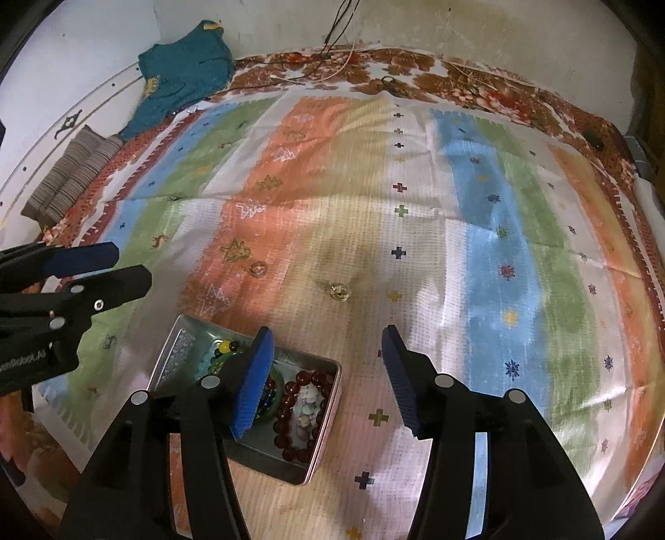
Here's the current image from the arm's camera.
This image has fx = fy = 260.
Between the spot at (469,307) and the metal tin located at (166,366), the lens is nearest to the metal tin located at (166,366).
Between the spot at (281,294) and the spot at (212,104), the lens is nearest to the spot at (281,294).
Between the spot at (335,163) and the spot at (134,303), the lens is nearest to the spot at (134,303).
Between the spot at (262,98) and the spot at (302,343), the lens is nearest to the spot at (302,343).
